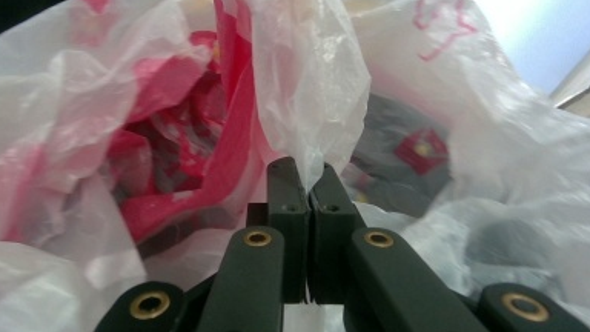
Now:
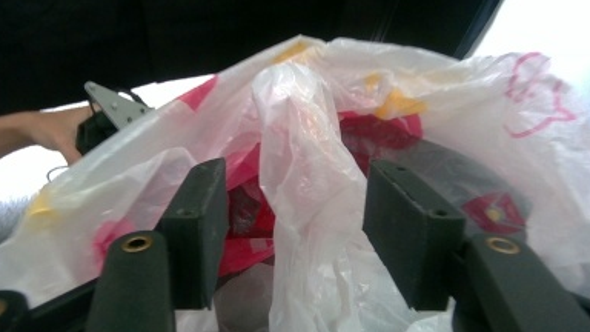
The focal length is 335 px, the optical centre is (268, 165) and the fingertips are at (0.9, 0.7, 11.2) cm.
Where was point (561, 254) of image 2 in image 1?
[480, 167]
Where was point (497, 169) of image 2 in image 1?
[416, 104]
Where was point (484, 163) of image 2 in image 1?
[405, 101]
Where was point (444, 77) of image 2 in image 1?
[357, 4]
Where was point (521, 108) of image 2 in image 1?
[429, 30]
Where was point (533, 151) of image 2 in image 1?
[443, 68]
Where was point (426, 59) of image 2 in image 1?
out of view
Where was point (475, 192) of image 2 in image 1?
[403, 133]
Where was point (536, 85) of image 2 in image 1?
[441, 5]
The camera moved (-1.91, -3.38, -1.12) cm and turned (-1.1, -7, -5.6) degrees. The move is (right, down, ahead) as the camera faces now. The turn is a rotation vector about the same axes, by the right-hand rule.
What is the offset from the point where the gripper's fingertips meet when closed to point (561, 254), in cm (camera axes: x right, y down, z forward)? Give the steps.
Match in image 1: (480, 167)
Lens distortion: small
Without the rotation = (480, 167) rotated by (1.1, 7, 5.6) degrees = (541, 185)
Parallax in y = 185 − 254 = -69 px
Pixels from centre = 185 − 165 = 20 px
Depth = (focal length × move down − pixels from centre × move ahead) ÷ parallax = (335 × (-3.38) − 20 × (-1.12)) ÷ (-69) = (-1132.3 − (-22.4)) ÷ (-69) = -1109.9 ÷ (-69) = 16.1 cm
Right of the camera = (x − centre x) × depth ÷ focal length = (561 − 268) × 16.1 ÷ 335 = 14.1 cm
Down from the camera = (y − centre y) × depth ÷ focal length = (254 − 165) × 16.1 ÷ 335 = 4.3 cm
From the fingertips = (right, down, depth) − fingertips = (14.1, 4.3, 16.1) − (0.9, 0.7, 11.2) = (13.2, 3.6, 4.9) cm
Between the fingers? no
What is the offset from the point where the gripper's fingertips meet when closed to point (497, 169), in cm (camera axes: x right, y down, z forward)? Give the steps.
Match in image 1: (416, 104)
Lens distortion: small
Without the rotation = (416, 104) rotated by (1.1, 7, 5.6) degrees = (475, 111)
Parallax in y = 111 − 169 = -58 px
Pixels from centre = 111 − 165 = -54 px
Depth = (focal length × move down − pixels from centre × move ahead) ÷ parallax = (335 × (-3.38) − (-54) × (-1.12)) ÷ (-58) = (-1132.3 − 60.48) ÷ (-58) = -1192.78 ÷ (-58) = 20.6 cm
Right of the camera = (x − centre x) × depth ÷ focal length = (497 − 268) × 20.6 ÷ 335 = 14.1 cm
Down from the camera = (y − centre y) × depth ÷ focal length = (169 − 165) × 20.6 ÷ 335 = 0.2 cm
From the fingertips = (right, down, depth) − fingertips = (14.1, 0.2, 20.6) − (0.9, 0.7, 11.2) = (13.2, -0.5, 9.4) cm
Between the fingers? no
